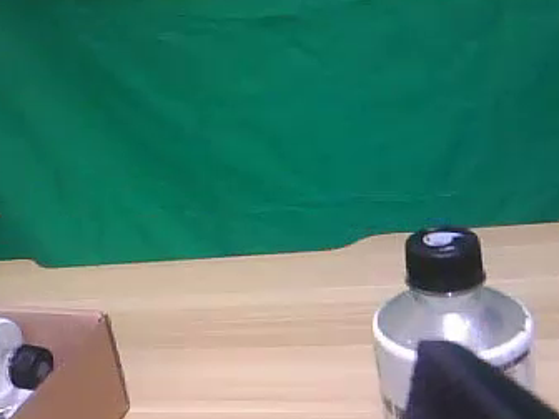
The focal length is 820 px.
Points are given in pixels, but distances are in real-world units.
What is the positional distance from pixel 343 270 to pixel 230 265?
4.40 inches

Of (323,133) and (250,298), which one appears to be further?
(323,133)

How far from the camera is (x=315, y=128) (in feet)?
3.178

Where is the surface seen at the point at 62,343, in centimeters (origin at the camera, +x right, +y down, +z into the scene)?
(-15.7, 9.8, 58.1)

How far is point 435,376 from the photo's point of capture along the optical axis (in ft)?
0.373

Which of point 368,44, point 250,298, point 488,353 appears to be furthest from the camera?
point 368,44

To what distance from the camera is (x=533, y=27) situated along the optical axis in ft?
2.892

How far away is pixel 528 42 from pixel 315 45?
0.218 metres

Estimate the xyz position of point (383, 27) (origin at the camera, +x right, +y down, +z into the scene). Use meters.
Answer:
(0.110, -0.196, 0.903)

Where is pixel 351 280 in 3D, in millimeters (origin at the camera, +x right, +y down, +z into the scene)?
(63, 62, 732)

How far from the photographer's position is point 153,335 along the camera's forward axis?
0.691 m

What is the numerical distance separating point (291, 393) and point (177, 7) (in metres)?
0.504

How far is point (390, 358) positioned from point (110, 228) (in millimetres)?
742

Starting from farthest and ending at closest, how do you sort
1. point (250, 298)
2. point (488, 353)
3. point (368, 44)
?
point (368, 44) > point (250, 298) > point (488, 353)

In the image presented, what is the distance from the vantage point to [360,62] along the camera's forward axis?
3.030 feet

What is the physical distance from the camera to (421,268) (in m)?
0.347

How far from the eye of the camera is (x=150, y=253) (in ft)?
3.466

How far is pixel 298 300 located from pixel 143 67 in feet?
1.274

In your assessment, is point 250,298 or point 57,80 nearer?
point 250,298

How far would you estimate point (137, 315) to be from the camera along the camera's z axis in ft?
2.392

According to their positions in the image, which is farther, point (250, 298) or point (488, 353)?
point (250, 298)

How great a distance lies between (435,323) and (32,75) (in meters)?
0.748

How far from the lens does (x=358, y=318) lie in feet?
2.205
